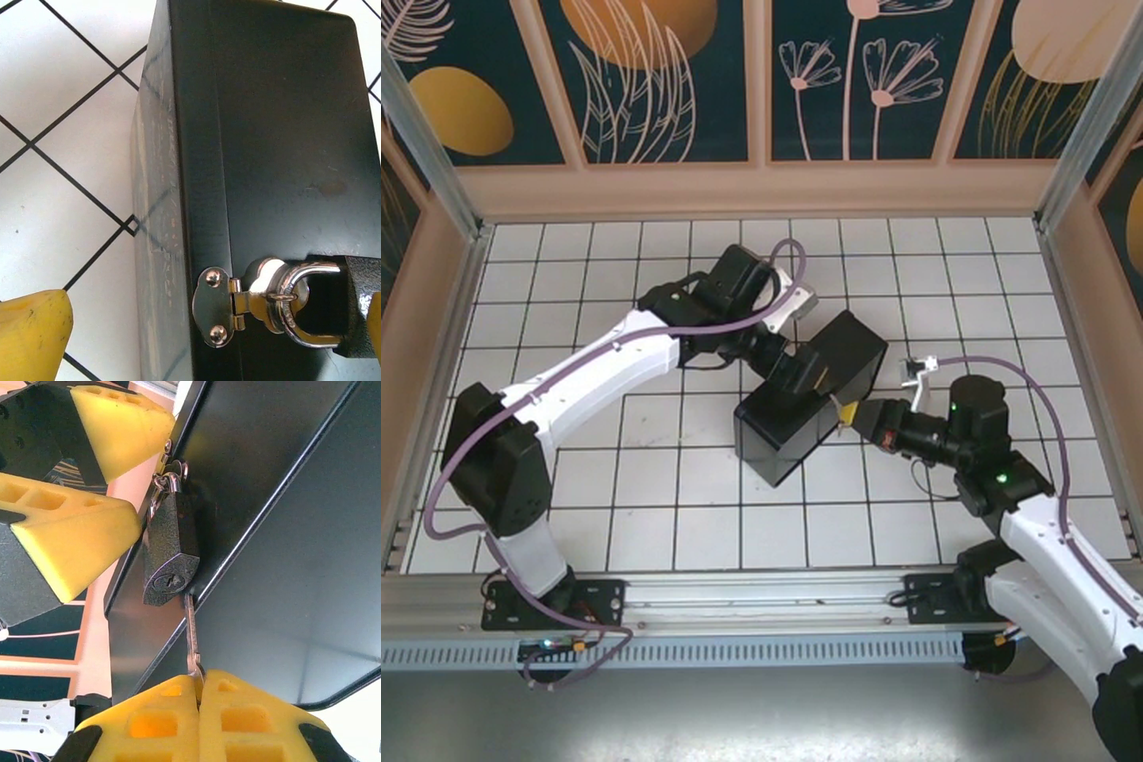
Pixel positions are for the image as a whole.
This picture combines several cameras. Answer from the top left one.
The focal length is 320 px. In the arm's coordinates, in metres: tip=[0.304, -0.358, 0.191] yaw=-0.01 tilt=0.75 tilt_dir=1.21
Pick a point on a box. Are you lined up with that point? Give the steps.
Box: pixel (280, 119)
Where the gripper would land if it went straight down: (219, 306)
Offset right in the picture ≈ 0.024 m
Offset up in the picture ≈ 0.065 m
Picture right, in the arm's axes = (cos(yaw), sin(yaw)) = (cos(-0.01), sin(-0.01)) = (1.000, -0.010)
Picture up, in the arm's axes = (-sin(yaw), cos(yaw)) = (0.010, 1.000)
Move = offset right * picture right + offset up * picture up = 0.024 * (1.000, -0.010) + 0.065 * (0.010, 1.000) = (0.025, 0.065) m
New position = tip + move = (0.304, -0.358) + (0.025, 0.065) = (0.329, -0.293) m
Distance to move = sqrt(0.025^2 + 0.065^2) = 0.070 m
Lined up (within 0.02 m)? 0.070 >= 0.02, so no
